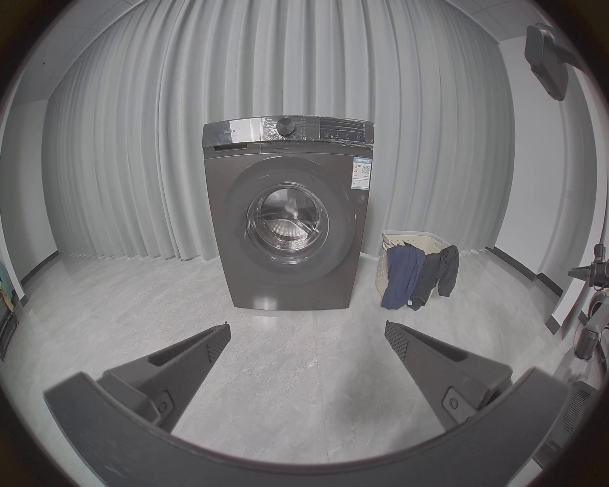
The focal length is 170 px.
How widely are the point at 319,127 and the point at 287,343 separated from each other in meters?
0.83

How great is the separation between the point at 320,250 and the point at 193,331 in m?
0.71

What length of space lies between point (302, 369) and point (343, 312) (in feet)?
1.19

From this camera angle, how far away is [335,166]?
1.684 ft

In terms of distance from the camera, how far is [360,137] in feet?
1.53

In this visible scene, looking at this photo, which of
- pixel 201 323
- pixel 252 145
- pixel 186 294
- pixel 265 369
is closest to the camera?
pixel 252 145

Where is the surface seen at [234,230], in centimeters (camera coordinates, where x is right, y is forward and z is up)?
(-25.4, 57.8, 4.8)

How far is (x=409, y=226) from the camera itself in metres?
1.26

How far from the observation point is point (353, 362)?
55.4 cm

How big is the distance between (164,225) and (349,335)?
1.50m

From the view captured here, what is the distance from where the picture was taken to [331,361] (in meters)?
0.56

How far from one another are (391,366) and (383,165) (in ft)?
3.83

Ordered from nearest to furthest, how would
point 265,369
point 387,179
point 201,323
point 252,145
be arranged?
point 252,145 < point 265,369 < point 201,323 < point 387,179

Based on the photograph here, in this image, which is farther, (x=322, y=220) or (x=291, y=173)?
(x=322, y=220)

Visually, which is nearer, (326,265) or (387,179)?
(326,265)

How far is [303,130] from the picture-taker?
1.508 ft

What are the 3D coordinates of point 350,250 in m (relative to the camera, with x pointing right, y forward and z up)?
(0.189, 0.653, -0.030)

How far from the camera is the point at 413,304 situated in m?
0.74

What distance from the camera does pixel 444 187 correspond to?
1073mm

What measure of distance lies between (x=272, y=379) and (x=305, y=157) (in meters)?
0.79

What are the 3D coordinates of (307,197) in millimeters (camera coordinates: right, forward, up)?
(11, 563, 161)

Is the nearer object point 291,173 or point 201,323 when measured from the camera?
point 291,173

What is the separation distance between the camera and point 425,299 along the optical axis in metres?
0.72
